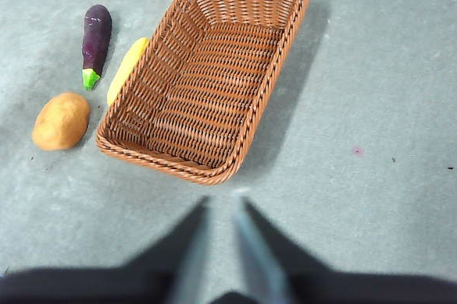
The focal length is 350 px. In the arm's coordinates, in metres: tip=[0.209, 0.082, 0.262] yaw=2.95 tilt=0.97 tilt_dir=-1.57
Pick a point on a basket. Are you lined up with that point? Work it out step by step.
Basket: pixel (273, 77)
Where the gripper would land if lowered straight down: (295, 299)
Error right in the image ≈ 0.004 m
Error up in the image ≈ 0.218 m
Image right, in the arm's axes = (cos(yaw), sin(yaw)) = (cos(2.95), sin(2.95)) = (-0.982, 0.190)
Image up, in the arm's axes = (-sin(yaw), cos(yaw)) = (-0.190, -0.982)
Move = error right * image right + error up * image up = 0.004 * (-0.982, 0.190) + 0.218 * (-0.190, -0.982) = (-0.045, -0.213) m
Target = tip + move = (0.209, 0.082) + (-0.045, -0.213) = (0.164, -0.131) m
Distance to move = sqrt((-0.045)^2 + (-0.213)^2) = 0.218 m
Lined up (within 0.02 m)? 0.218 >= 0.02, so no
